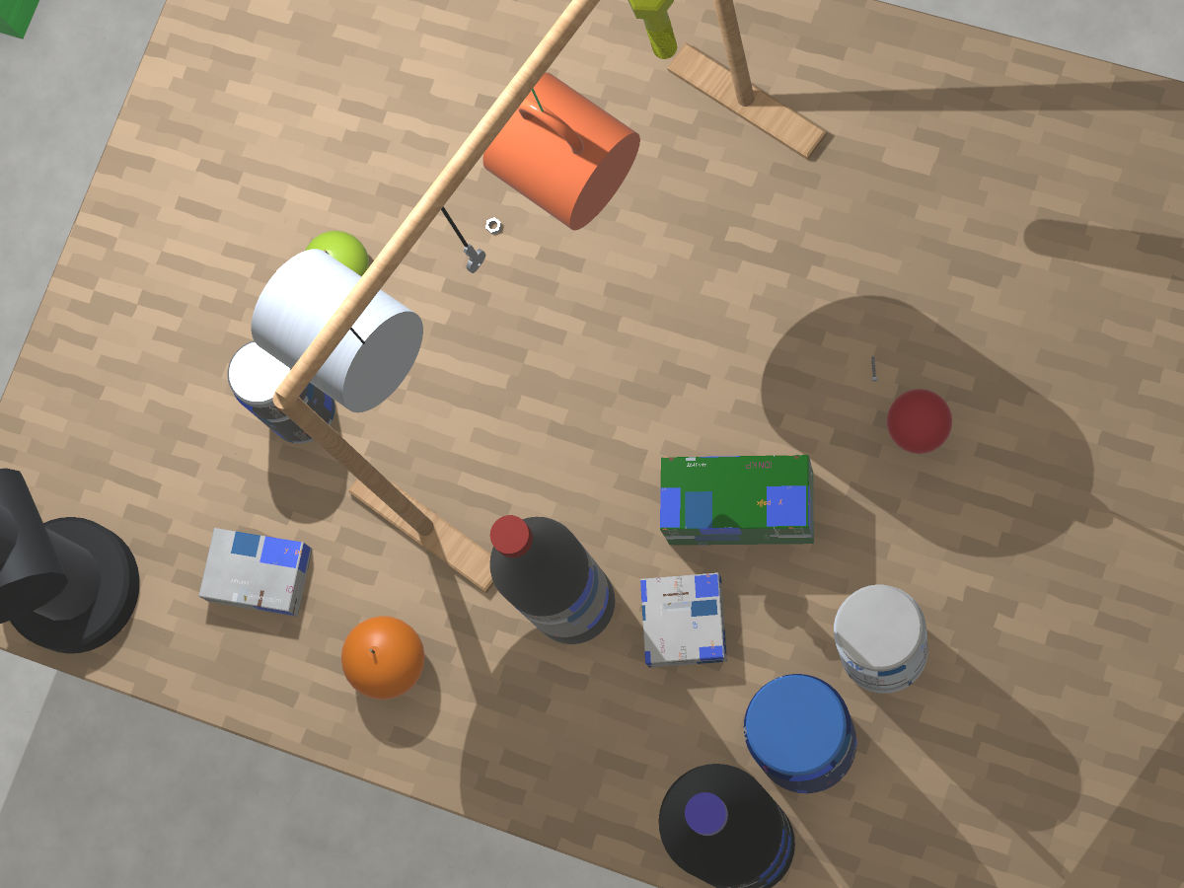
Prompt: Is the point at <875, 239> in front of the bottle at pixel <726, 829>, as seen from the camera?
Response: no

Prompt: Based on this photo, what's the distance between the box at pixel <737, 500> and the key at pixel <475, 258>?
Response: about 1.1 feet

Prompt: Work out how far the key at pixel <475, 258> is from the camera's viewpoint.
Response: about 5.8 feet

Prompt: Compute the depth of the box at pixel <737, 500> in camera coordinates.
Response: about 6.5 feet

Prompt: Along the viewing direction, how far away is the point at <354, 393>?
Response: about 5.7 feet

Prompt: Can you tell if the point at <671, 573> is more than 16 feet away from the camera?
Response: no

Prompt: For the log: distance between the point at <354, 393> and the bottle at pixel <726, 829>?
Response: about 1.4 feet

